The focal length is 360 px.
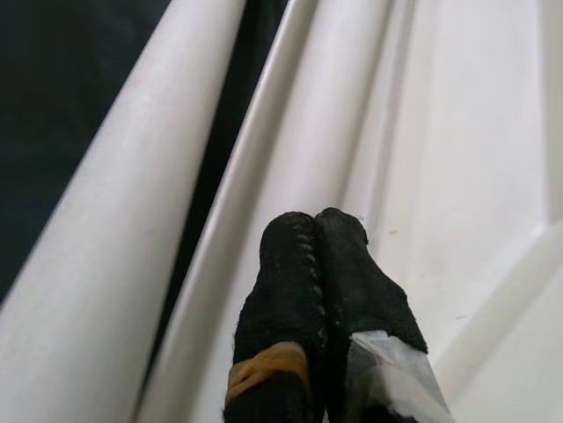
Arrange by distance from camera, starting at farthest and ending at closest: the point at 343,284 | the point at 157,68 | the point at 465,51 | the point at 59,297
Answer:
the point at 465,51 > the point at 157,68 > the point at 59,297 > the point at 343,284

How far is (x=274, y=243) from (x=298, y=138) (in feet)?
0.20

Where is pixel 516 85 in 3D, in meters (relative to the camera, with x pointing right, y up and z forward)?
(0.114, 0.058, 0.173)

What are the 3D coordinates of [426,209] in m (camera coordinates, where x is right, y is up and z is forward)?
(0.061, -0.002, 0.151)

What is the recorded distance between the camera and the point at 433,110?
164mm

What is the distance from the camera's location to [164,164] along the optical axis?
4.44 inches

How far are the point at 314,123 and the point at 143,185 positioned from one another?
0.06 metres

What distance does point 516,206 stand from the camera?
0.517 feet

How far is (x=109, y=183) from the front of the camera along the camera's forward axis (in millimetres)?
106

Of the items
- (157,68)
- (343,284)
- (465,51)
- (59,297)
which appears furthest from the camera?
(465,51)

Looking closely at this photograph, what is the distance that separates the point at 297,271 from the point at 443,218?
111 millimetres

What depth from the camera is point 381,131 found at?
14.9 cm

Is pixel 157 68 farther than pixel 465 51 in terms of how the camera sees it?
No

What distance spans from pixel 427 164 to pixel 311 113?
61 mm

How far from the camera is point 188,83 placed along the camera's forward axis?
0.417 ft

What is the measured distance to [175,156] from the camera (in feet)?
0.38

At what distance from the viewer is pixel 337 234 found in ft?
0.25

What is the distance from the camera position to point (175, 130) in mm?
119

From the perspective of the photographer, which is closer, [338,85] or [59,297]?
[59,297]

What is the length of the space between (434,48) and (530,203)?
8.4 cm

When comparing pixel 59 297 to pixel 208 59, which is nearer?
pixel 59 297

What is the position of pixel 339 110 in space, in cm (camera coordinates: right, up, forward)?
(2.1, 3.5, 13.2)

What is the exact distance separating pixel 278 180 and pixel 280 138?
0.059ft
